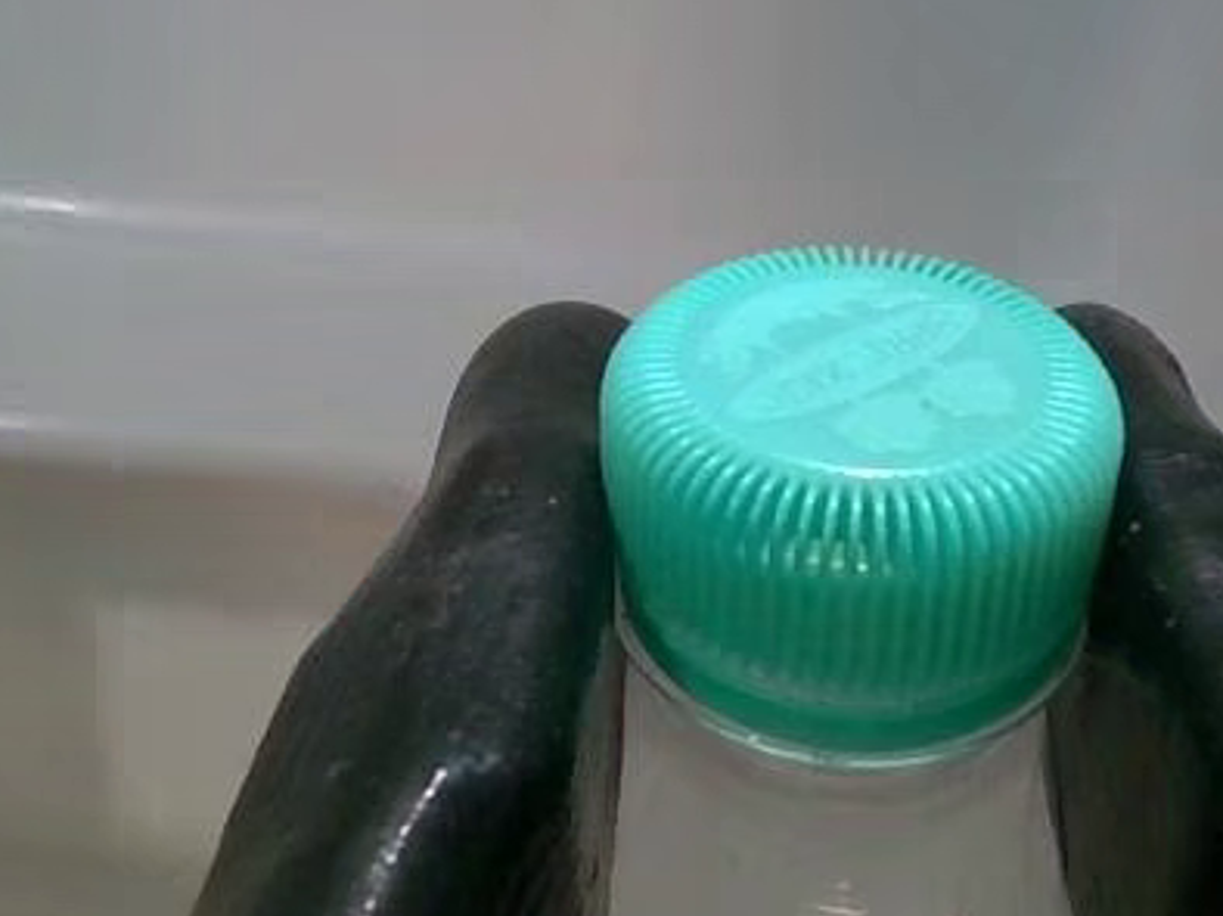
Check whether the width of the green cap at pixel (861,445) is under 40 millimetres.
Yes

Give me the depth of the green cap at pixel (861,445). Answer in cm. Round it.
7

